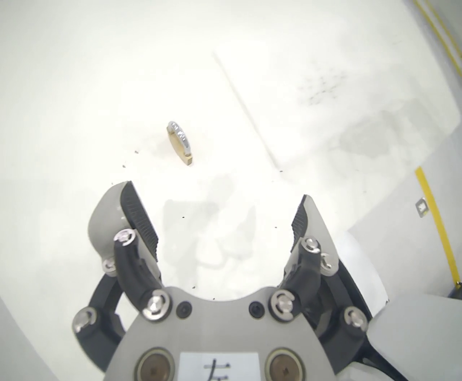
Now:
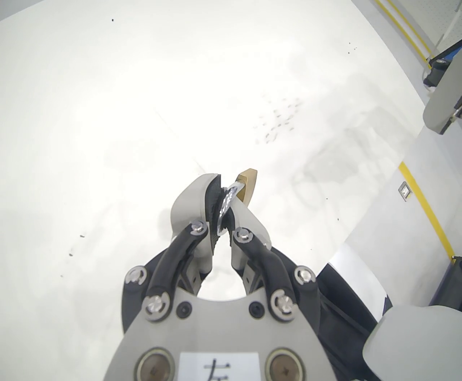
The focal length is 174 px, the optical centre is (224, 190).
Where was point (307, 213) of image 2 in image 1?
[337, 179]
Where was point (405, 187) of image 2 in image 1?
[422, 203]
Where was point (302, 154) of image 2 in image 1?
[340, 123]
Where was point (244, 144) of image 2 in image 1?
[289, 101]
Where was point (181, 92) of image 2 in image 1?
[238, 44]
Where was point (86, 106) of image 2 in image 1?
[154, 41]
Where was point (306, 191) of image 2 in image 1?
[339, 158]
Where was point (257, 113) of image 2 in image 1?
[305, 76]
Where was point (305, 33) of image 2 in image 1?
[356, 17]
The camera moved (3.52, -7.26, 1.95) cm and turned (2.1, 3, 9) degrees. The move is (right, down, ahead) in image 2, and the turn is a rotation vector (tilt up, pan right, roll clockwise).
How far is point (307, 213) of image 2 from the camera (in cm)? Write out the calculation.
Same point in image 1: (337, 179)
Lens distortion: small
With the camera's turn undone = (337, 179) rotated by (-2.1, -3, -9) degrees = (322, 169)
Parallax in y = 169 - 213 = -44 px
Pixels from centre = 169 - 190 = -21 px
Depth = (focal length * move down - pixels from centre * move ahead) / parallax = (174 * (-7.26) - (-21) * 1.95) / (-44) = (-1263.24 - (-40.95)) / (-44) = -1222.29 / (-44) = 27.8 cm
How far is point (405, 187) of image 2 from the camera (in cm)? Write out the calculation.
Same point in image 1: (422, 203)
Lens distortion: too large to triangulate
Depth by eye: about 137.4 cm
